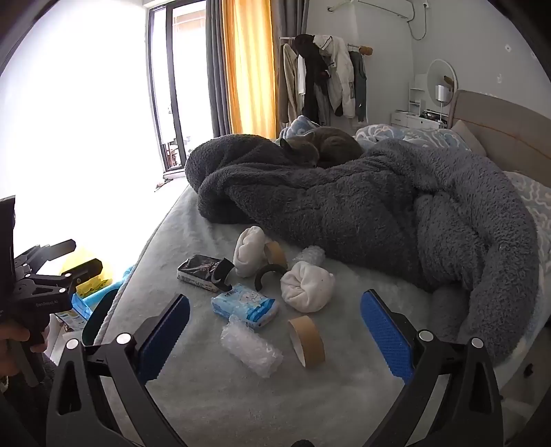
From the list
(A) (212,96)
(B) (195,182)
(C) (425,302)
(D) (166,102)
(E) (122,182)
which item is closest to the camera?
(C) (425,302)

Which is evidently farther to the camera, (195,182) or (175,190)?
(175,190)

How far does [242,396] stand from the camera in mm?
159

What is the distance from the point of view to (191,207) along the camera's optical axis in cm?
51.9

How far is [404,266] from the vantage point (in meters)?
0.27

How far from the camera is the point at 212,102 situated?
63.73 inches

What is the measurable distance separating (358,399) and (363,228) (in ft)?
0.78

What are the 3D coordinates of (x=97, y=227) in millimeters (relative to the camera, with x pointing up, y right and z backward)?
(27, -1200, -1056)

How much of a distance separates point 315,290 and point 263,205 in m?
0.18

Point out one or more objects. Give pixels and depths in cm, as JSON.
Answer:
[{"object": "black-and-white pack", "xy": [198, 271], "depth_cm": 29.1}, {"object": "blue tissue pack", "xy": [244, 307], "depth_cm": 22.8}, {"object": "cardboard tape core", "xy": [306, 340], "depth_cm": 18.1}, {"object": "pale bed", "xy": [213, 405], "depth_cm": 14.7}, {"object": "grey fleece blanket", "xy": [378, 213], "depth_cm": 31.0}, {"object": "sleeping cat", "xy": [327, 146], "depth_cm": 55.5}]

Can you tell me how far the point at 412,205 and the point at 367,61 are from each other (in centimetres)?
223.8

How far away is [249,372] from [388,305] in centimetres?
19.8

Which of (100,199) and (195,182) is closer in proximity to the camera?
(195,182)

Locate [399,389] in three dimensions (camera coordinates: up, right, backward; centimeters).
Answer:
(-16.5, 13.0, -14.5)

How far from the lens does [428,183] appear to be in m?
0.28

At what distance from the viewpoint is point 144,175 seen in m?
1.75

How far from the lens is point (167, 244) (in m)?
0.38

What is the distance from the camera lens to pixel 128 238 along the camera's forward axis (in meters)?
1.22
